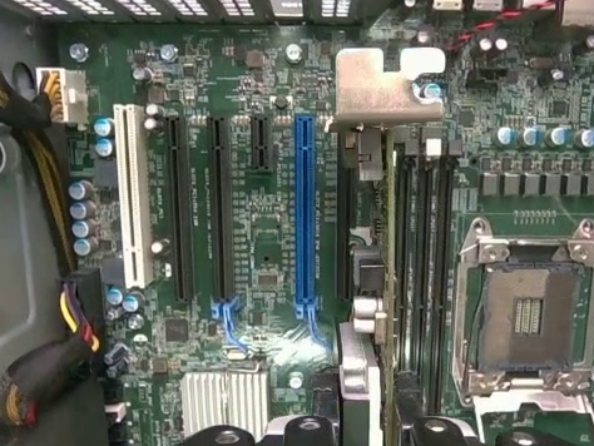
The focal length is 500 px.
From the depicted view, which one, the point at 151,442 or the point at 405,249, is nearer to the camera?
the point at 405,249

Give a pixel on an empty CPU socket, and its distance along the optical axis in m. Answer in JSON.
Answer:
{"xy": [531, 308], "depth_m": 0.247}

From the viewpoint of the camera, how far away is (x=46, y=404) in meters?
0.210

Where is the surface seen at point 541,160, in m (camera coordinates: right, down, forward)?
(0.121, -0.031, 0.236)

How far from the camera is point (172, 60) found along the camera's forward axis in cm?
23.8

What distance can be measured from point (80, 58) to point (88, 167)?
0.166ft

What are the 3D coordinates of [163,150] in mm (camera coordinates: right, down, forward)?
(-64, -35, 245)

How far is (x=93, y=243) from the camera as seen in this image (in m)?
0.249

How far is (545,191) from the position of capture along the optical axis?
0.232 meters

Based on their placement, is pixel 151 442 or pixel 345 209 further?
pixel 151 442

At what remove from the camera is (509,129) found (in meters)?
0.228

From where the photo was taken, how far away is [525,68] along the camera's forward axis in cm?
23.1

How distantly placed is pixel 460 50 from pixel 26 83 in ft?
0.648

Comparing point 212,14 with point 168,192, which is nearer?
point 212,14

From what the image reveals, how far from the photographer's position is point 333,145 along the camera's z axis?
24.0 cm

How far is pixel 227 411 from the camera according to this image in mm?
256

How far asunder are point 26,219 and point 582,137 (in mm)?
259

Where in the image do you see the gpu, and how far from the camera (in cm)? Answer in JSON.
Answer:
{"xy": [362, 390], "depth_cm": 13.0}

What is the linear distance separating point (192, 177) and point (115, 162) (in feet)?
0.117

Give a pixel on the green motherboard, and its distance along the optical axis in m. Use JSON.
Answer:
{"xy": [258, 219], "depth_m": 0.248}
